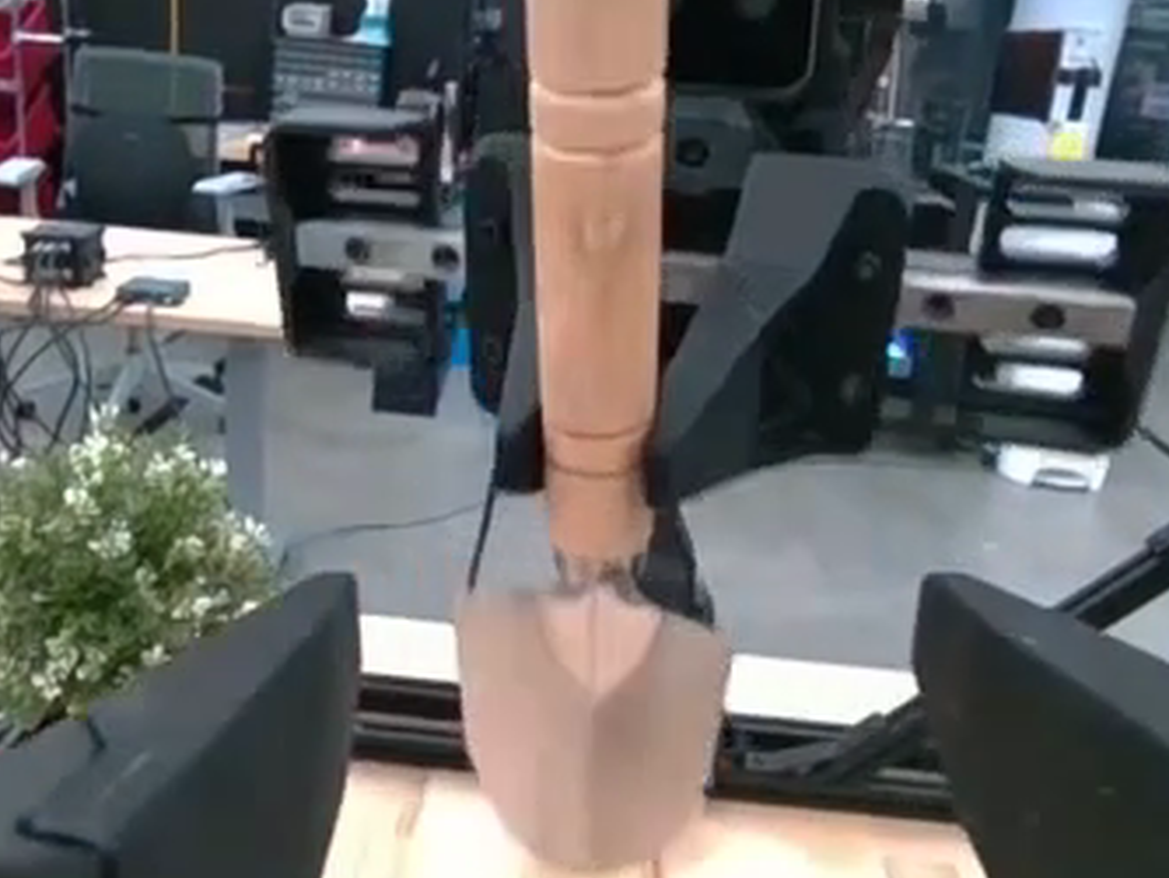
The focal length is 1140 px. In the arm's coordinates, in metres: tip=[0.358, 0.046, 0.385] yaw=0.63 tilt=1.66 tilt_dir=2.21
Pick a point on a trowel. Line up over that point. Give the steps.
Trowel: at (593, 554)
Going straight down, the gripper lands: below the image
Gap right in the image ≈ -0.002 m
Gap up in the image ≈ 0.051 m
Image right, in the arm's axes = (cos(yaw), sin(yaw)) = (cos(0.63), sin(0.63)) = (0.808, 0.589)
Image up, in the arm's axes = (-sin(yaw), cos(yaw)) = (-0.589, 0.808)
Move = gap right × image right + gap up × image up = -0.002 × (0.808, 0.589) + 0.051 × (-0.589, 0.808) = (-0.032, 0.040) m
New position = tip + move = (0.358, 0.046) + (-0.032, 0.040) = (0.326, 0.086) m
Distance to move = √((-0.032)² + 0.040²) = 0.051 m
Lined up before the move (within 0.02 m)? 0.051 ≥ 0.02, so no
